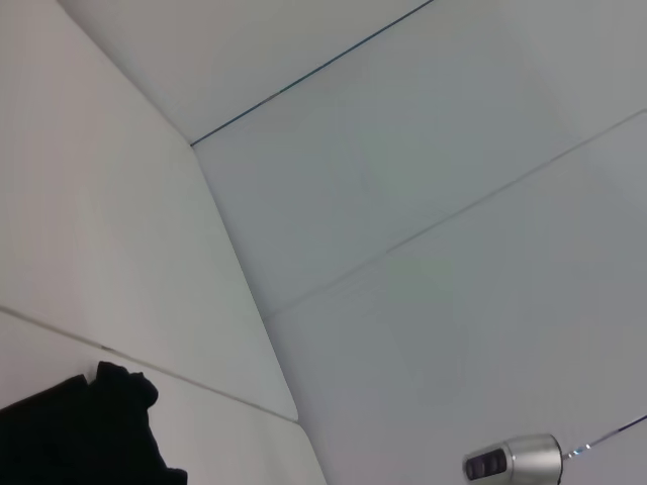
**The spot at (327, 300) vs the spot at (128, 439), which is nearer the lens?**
The spot at (128, 439).

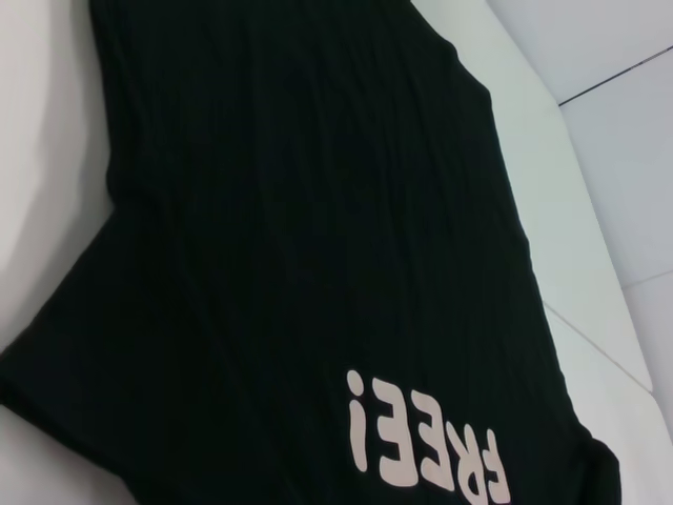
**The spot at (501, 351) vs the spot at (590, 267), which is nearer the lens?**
The spot at (501, 351).

